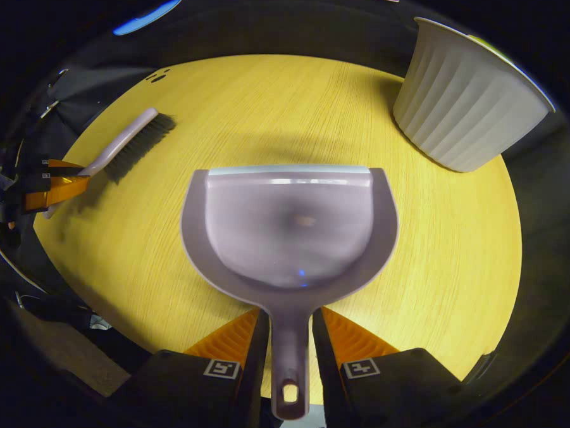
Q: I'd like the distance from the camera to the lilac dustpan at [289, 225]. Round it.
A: Roughly 18 centimeters.
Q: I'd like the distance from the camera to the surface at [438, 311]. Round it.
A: Roughly 14 centimeters.
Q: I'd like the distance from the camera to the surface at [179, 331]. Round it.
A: Roughly 15 centimeters.
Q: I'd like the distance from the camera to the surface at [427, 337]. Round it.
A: Roughly 13 centimeters.
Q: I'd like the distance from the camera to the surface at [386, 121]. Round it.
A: Roughly 25 centimeters.
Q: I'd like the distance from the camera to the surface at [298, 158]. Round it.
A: Roughly 22 centimeters.
